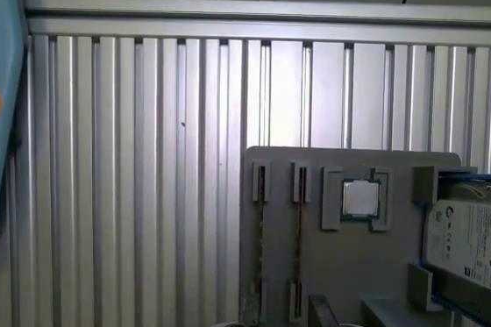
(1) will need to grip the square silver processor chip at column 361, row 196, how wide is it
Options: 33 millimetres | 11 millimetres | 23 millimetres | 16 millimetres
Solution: 33 millimetres
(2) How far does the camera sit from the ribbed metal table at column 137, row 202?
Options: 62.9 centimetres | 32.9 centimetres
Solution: 32.9 centimetres
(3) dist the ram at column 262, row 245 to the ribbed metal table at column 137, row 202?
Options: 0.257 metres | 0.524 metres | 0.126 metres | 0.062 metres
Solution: 0.126 metres
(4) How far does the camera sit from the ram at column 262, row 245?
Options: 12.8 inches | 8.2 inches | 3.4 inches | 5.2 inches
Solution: 12.8 inches
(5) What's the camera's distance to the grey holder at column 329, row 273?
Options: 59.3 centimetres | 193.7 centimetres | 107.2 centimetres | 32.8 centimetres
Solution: 32.8 centimetres
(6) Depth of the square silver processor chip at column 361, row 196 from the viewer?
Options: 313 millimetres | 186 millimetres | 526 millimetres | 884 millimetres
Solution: 313 millimetres
